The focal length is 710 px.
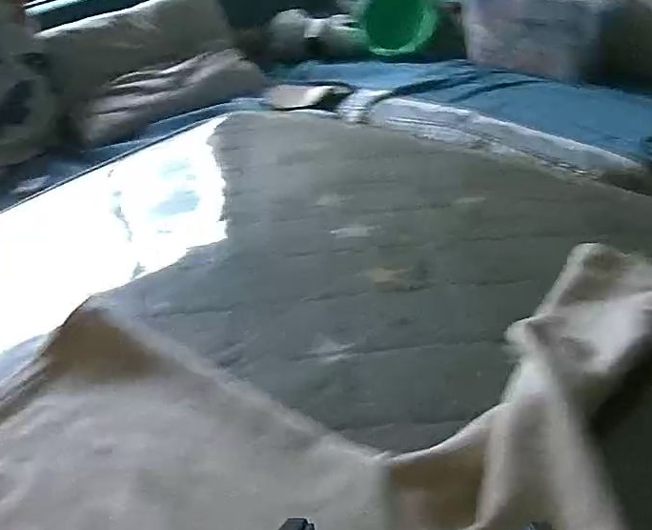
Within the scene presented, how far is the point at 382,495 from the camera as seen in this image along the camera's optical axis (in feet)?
0.796

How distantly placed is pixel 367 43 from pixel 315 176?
1.713 metres

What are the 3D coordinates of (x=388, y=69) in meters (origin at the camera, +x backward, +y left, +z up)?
(-2.010, -0.169, 0.573)

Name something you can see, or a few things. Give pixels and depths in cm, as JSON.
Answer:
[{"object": "grey star-patterned mattress", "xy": [415, 264], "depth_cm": 40.5}, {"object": "cream cloth garment", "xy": [128, 456], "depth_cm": 27.8}]

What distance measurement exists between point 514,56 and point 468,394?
1792 mm

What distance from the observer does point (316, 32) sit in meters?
2.165

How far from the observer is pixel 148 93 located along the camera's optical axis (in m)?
1.805

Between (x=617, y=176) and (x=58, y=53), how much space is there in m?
1.424

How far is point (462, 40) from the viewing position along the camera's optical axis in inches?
80.78

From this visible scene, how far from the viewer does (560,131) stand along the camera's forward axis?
1.489 m

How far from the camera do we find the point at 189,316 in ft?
1.228

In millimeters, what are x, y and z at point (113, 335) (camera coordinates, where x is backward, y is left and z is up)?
(-344, 107, -33)

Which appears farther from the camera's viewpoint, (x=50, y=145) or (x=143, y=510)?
(x=50, y=145)

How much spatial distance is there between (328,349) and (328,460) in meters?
0.083

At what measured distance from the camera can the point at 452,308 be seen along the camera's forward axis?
36.1 cm

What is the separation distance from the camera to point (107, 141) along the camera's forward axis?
67.92 inches

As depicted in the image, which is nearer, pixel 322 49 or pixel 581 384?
pixel 581 384

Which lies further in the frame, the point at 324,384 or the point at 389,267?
the point at 389,267
